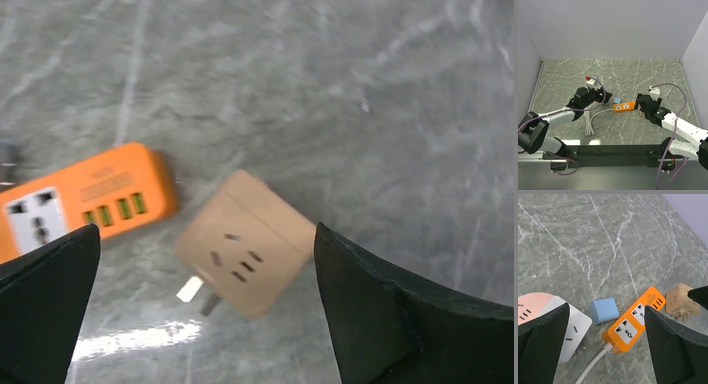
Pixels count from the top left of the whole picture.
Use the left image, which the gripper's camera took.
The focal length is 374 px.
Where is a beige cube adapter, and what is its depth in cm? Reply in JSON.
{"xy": [246, 242], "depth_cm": 18.3}
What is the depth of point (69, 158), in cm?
25.6
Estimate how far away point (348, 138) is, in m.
0.238
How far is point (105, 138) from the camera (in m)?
0.254
